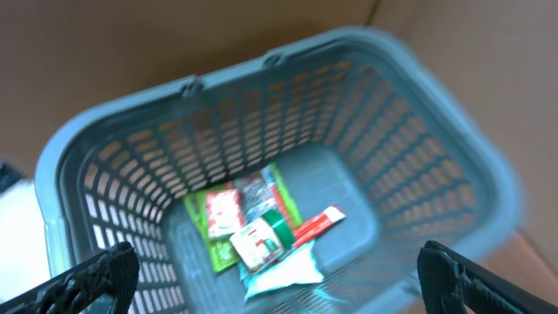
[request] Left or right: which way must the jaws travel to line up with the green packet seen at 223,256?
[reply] left
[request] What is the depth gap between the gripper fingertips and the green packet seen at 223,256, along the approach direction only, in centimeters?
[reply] 26.9 cm
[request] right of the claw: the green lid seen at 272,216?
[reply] no
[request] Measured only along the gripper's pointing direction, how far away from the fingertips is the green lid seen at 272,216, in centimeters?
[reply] 28.0 cm
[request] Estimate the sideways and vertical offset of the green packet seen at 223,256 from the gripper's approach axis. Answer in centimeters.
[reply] 9.1 cm to the left, 27.4 cm down
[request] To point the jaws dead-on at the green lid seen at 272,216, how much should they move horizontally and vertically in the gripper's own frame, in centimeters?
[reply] 1.1 cm to the left, 20.0 cm down
